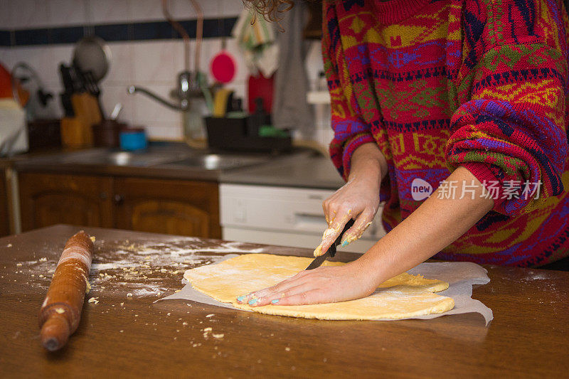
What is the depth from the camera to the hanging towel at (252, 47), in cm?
235.4
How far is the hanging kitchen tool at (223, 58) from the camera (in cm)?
247.9
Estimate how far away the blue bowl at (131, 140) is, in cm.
263.3
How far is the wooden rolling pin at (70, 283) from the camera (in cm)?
74.6
